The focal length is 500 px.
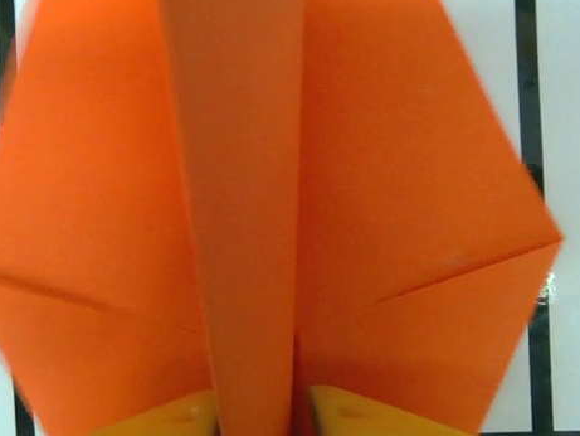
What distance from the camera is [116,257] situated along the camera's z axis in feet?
0.30

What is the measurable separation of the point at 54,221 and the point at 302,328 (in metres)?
0.05

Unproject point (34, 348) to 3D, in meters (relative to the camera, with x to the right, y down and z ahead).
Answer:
(-0.049, 0.025, 0.092)

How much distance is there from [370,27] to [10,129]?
7.1cm

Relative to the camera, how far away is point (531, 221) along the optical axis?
95mm

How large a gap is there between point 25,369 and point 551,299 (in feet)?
0.33

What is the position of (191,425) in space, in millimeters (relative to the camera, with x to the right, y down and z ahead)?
(-15, 31, 73)

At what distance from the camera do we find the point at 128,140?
9.3 cm

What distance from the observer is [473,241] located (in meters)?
0.10

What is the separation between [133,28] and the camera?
9.3 centimetres

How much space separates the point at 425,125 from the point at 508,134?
0.64 inches

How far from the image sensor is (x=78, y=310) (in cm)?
9.2

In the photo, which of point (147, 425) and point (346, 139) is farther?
point (346, 139)

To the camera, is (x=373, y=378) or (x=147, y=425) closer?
(x=147, y=425)

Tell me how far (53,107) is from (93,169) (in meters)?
0.01

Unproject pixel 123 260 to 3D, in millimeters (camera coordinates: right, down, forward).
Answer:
(-32, 8, 93)

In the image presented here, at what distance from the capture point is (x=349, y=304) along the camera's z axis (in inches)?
3.67

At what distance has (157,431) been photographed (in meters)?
0.07

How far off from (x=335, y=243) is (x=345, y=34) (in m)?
0.04

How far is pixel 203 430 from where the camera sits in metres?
0.07
